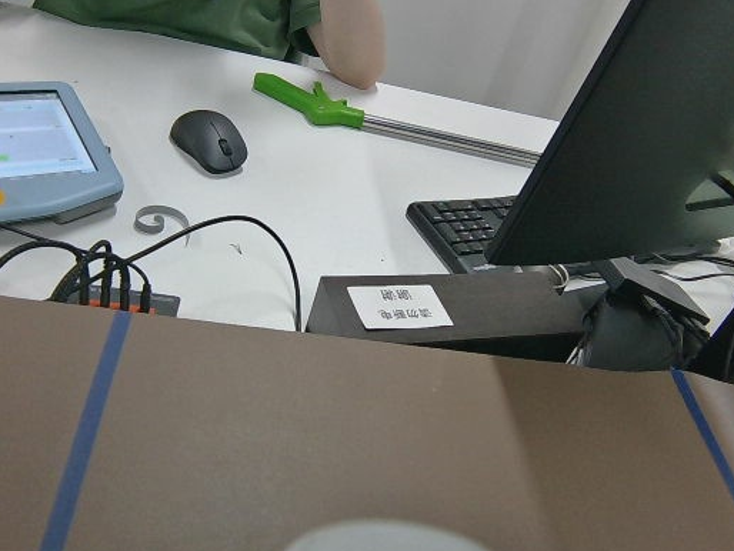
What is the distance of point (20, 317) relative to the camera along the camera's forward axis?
1.270 ft

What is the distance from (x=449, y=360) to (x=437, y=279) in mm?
140

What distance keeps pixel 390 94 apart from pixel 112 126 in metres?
0.443

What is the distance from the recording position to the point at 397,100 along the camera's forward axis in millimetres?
1013

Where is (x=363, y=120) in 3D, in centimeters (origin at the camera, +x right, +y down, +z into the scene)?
(-0.5, -21.4, 90.4)

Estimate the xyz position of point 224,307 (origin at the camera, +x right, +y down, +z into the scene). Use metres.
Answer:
(-0.126, 0.028, 0.586)

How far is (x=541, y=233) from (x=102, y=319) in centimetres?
31.0

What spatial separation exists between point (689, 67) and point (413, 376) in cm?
26.6

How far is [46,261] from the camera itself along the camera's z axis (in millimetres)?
568

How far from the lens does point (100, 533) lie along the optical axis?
1.010ft

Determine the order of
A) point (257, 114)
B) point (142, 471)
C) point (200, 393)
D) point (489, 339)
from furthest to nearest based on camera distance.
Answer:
point (257, 114) > point (489, 339) > point (200, 393) > point (142, 471)

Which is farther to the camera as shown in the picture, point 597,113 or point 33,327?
point 597,113

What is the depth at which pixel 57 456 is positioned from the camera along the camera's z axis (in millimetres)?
330

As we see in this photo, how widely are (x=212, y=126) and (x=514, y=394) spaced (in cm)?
47.8

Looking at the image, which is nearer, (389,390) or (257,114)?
(389,390)

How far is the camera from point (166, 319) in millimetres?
416

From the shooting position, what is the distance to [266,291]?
0.615 meters

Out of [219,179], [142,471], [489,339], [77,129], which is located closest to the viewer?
[142,471]

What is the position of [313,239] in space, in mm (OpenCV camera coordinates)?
(-57, -39, 695)

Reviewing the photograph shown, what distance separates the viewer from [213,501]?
334 mm

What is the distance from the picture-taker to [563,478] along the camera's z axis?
0.403 metres

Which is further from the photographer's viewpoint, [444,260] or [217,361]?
[444,260]

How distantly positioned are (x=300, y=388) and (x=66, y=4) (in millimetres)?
792
